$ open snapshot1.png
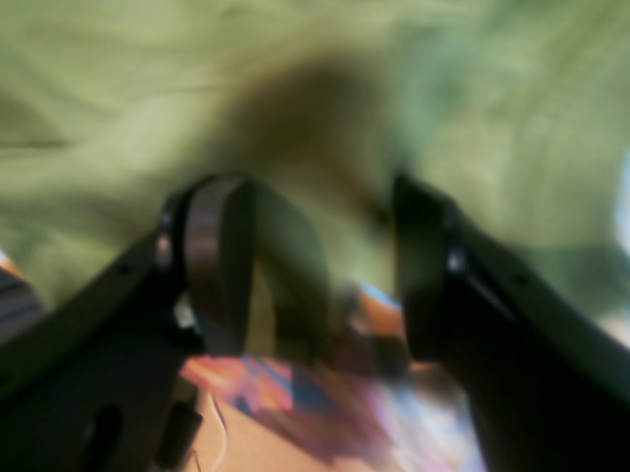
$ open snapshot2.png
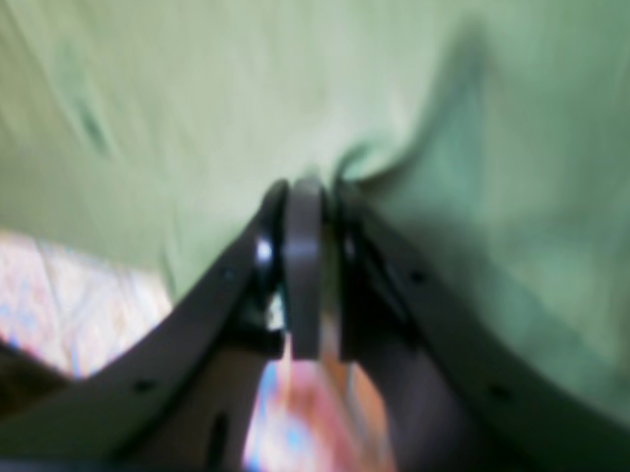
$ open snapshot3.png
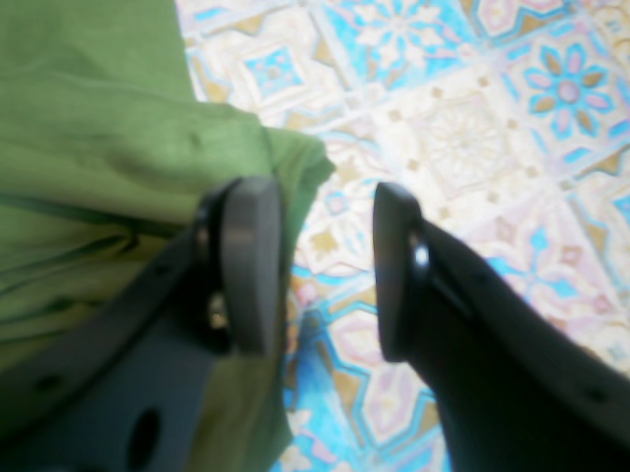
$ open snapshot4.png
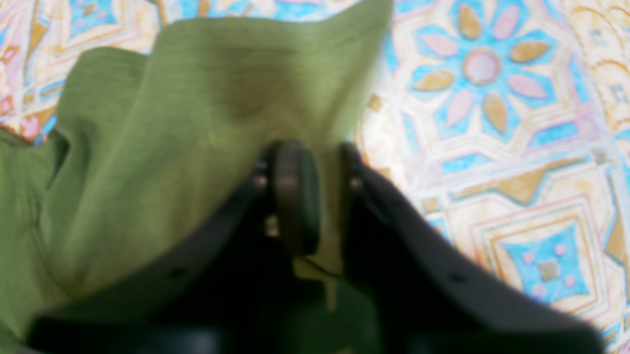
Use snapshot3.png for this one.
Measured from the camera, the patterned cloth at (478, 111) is 10.4in away.
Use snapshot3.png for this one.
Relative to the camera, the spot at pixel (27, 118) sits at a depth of 8.0in.
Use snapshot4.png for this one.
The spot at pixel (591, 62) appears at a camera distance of 4.2in.
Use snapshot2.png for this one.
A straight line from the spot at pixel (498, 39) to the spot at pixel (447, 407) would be 6.5in long.
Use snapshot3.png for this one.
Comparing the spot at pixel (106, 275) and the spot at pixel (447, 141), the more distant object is the spot at pixel (447, 141).
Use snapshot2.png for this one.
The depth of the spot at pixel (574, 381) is 6.0in.
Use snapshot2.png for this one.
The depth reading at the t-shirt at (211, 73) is 9.9in.
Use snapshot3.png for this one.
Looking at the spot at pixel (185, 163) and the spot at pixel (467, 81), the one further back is the spot at pixel (467, 81).
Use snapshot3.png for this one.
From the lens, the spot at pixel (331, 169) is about 9.4in away.
